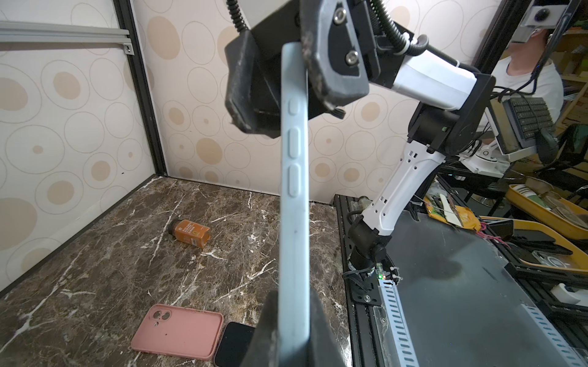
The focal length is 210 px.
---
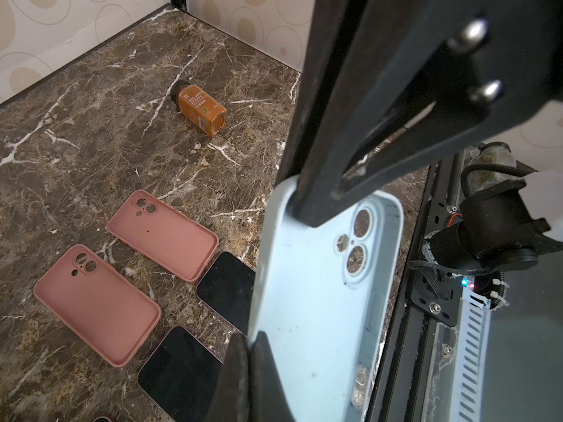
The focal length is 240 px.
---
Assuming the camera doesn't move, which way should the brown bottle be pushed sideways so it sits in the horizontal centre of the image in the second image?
right
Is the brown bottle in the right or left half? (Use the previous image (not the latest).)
left
